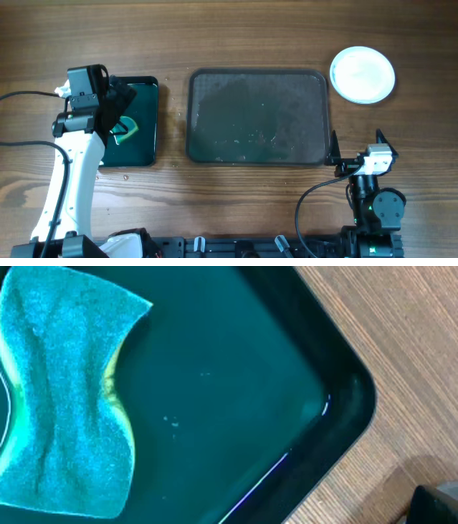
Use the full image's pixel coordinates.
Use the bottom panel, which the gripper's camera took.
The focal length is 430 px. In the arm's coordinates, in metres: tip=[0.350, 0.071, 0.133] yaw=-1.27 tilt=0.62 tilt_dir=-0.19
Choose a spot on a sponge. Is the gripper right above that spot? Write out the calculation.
Sponge: at (65, 405)
Going straight down, the gripper lands at: (116, 448)
Error right in the image ≈ -0.024 m
Error up in the image ≈ 0.021 m
Image right, in the arm's axes = (cos(yaw), sin(yaw)) = (cos(-1.27), sin(-1.27)) = (0.296, -0.955)
Image up, in the arm's axes = (-sin(yaw), cos(yaw)) = (0.955, 0.296)
Move = error right × image right + error up × image up = -0.024 × (0.296, -0.955) + 0.021 × (0.955, 0.296) = (0.013, 0.029) m
New position = tip + move = (0.350, 0.071) + (0.013, 0.029) = (0.363, 0.100) m
Length of the move = √(0.013² + 0.029²) = 0.032 m
Lined up (within 0.02 m)? 0.032 ≥ 0.02, so no
